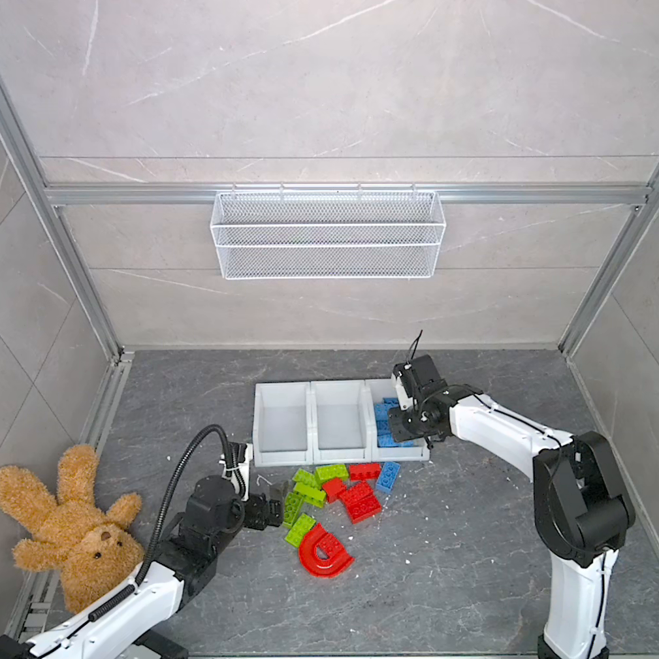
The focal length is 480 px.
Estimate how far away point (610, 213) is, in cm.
99.0
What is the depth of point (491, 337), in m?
1.252
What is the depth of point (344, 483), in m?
0.972
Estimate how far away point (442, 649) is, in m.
0.792
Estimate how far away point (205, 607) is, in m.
0.829
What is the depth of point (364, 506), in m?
0.936
